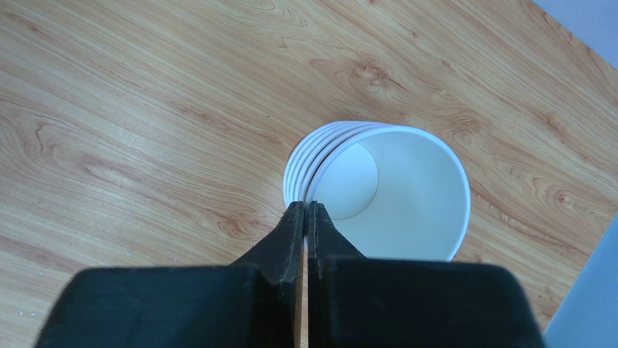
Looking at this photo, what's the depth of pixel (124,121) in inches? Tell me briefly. It's 10.6 inches away.
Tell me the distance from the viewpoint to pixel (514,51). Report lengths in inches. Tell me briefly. Its depth is about 12.7 inches.
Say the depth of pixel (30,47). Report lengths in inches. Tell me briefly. Close to 9.7 inches.
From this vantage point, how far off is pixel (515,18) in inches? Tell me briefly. Around 12.5 inches.
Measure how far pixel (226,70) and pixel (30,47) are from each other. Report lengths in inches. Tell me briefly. The distance is about 6.0 inches.
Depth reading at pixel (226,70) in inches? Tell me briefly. It's roughly 10.9 inches from the lens.
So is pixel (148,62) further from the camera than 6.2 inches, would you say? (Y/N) Y
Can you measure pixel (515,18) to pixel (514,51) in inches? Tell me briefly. Approximately 1.3 inches.
